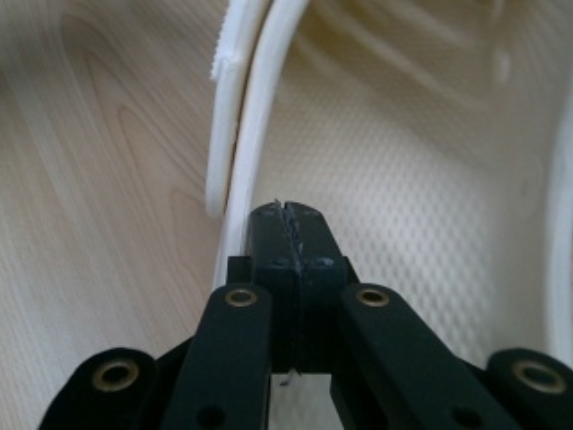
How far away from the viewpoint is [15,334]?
0.146m

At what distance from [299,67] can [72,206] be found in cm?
12.4

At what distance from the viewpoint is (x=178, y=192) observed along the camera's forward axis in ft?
0.543

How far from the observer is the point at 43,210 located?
168 millimetres

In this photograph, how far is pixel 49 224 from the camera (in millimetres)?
165

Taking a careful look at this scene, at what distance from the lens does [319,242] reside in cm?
8.9

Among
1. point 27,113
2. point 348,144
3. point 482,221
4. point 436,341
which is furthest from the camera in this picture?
point 27,113

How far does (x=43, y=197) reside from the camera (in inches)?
6.71

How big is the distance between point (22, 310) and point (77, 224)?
41mm

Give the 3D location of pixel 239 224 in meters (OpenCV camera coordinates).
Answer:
(-0.017, 0.003, 0.138)

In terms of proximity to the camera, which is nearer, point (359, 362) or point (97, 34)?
point (359, 362)

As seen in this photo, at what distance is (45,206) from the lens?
0.168m

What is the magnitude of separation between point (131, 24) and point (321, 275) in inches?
7.88

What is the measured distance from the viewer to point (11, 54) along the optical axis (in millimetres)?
211

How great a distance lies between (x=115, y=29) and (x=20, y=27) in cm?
6.5

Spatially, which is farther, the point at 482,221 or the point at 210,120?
the point at 210,120

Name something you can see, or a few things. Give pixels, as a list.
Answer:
- heel strap (226, 108)

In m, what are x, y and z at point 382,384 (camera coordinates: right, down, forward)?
(0.014, 0.024, 0.057)
